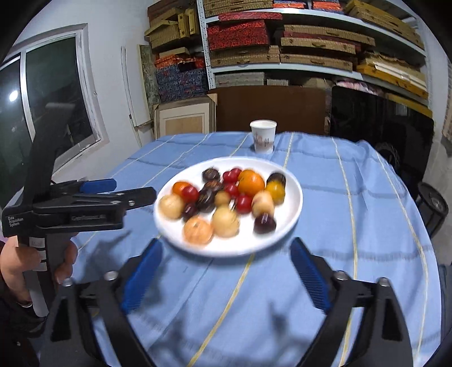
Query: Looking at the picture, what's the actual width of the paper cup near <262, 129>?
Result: I'd say 0.060 m.
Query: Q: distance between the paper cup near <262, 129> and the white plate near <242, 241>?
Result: The distance is about 0.307 m.
